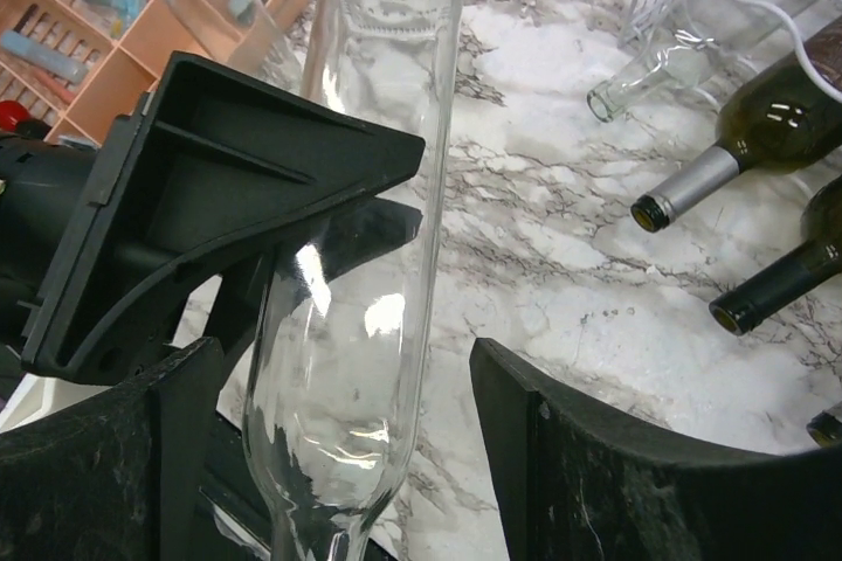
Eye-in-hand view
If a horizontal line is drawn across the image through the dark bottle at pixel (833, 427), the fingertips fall above it.
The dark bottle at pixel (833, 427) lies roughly 354 millimetres from the fingertips.
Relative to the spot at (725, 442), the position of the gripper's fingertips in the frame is higher.
